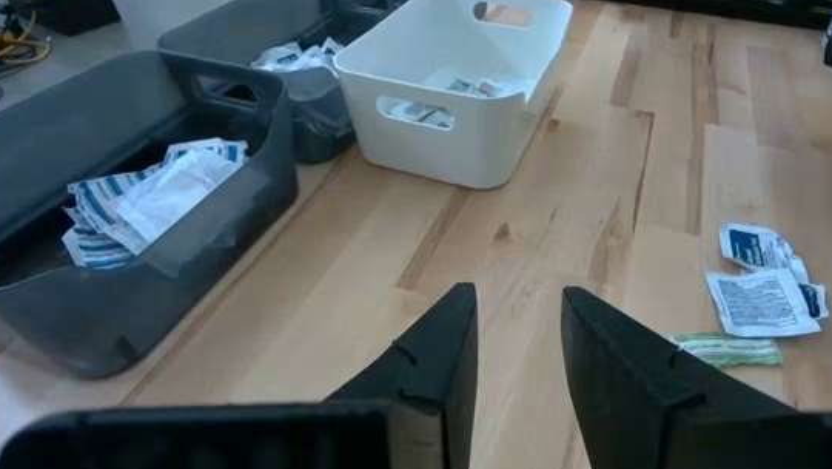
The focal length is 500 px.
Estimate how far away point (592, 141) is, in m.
0.42
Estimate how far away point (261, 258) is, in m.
0.32
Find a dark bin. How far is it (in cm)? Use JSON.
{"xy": [93, 128], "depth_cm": 33.2}
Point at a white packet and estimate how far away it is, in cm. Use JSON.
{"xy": [760, 301], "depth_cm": 29.2}
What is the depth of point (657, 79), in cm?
49.8
